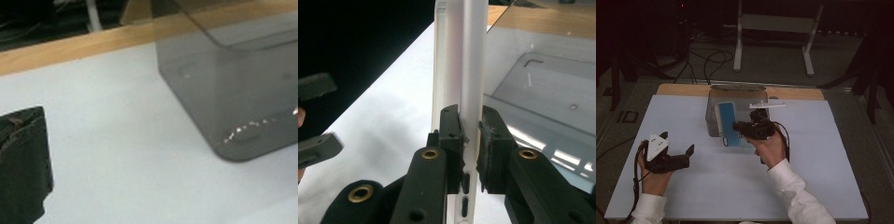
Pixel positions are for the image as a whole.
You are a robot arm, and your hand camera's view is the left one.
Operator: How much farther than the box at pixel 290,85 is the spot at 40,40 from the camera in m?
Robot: 1.475
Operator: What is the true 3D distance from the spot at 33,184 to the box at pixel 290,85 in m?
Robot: 0.198
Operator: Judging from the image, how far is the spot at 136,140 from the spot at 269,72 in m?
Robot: 0.128
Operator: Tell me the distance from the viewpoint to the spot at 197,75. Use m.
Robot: 0.263
